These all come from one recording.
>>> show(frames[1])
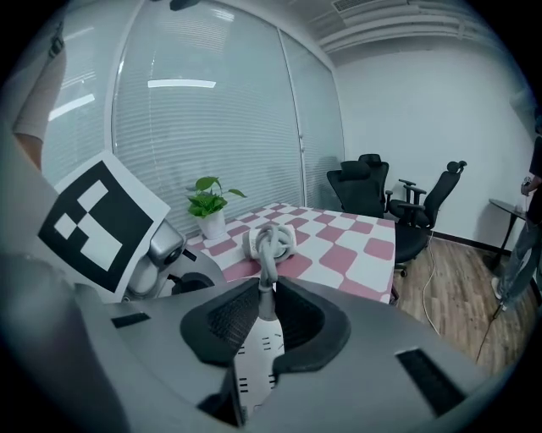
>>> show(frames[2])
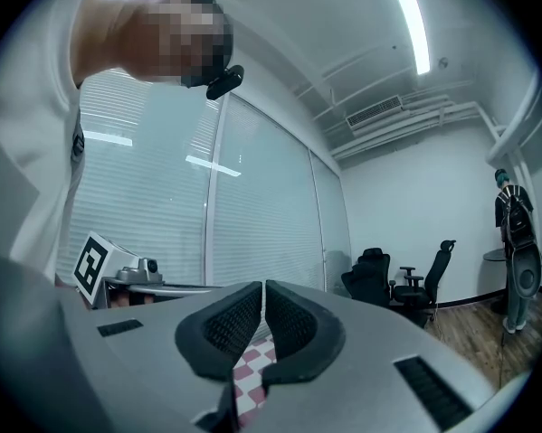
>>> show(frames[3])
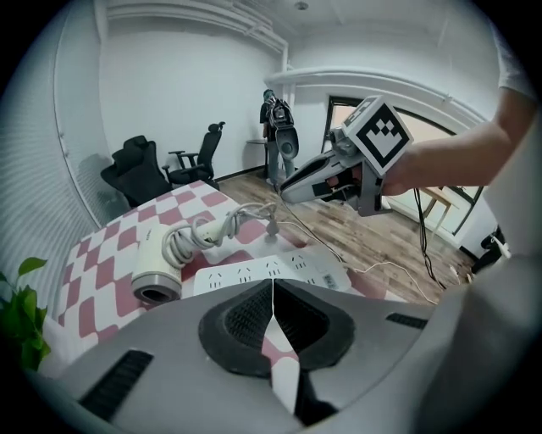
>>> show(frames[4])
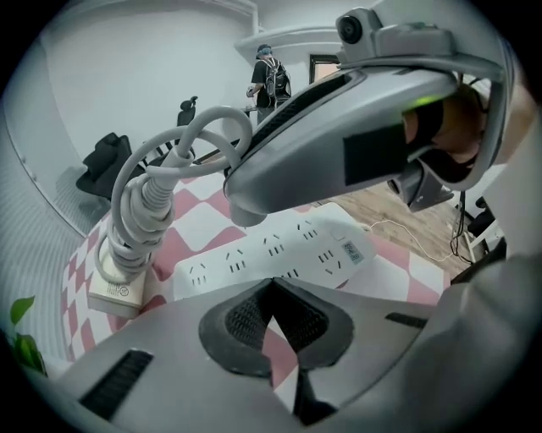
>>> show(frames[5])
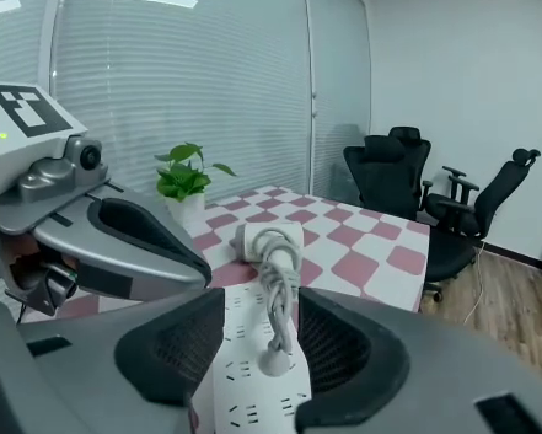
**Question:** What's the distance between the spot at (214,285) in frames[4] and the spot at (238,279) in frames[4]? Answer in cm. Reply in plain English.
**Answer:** About 2.4 centimetres, straight-line.

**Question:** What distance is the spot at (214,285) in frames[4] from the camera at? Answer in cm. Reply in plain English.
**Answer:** It's about 10.6 centimetres away.

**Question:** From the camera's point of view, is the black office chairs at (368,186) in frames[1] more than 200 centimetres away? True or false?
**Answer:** false

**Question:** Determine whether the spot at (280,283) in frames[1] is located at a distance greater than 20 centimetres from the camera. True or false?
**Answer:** false

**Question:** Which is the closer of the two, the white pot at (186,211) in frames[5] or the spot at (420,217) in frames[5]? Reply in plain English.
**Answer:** The white pot at (186,211) in frames[5] is nearer the lens.

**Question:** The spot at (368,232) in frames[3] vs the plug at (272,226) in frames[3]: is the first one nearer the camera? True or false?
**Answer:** false

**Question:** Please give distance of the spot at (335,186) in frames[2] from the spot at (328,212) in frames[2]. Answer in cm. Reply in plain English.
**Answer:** Approximately 68.8 centimetres.

